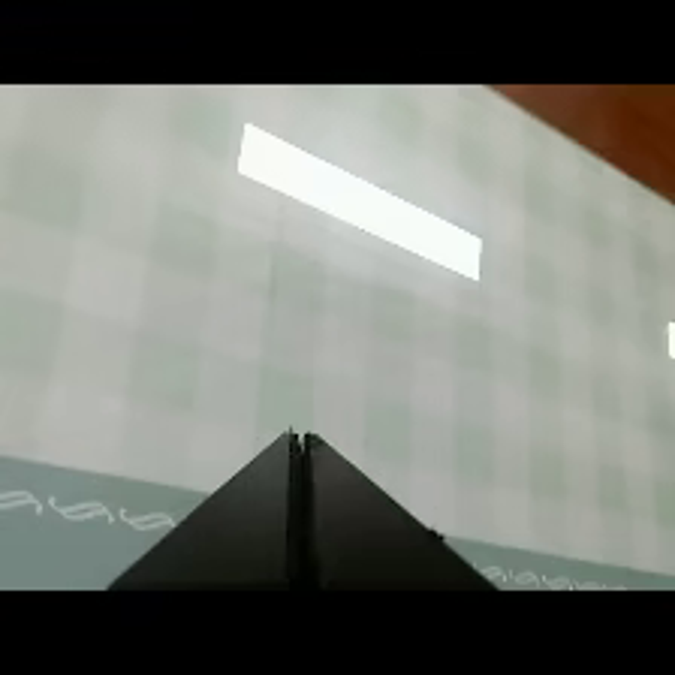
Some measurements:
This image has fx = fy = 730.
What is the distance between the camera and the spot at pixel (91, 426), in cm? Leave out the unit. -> 35.9
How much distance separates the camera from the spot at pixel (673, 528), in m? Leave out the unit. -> 0.614
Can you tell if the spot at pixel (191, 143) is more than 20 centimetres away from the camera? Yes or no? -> yes
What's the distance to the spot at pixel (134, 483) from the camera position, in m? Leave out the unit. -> 0.364
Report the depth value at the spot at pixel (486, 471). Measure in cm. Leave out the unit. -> 50.7
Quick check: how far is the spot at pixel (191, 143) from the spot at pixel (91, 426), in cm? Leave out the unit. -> 18.7
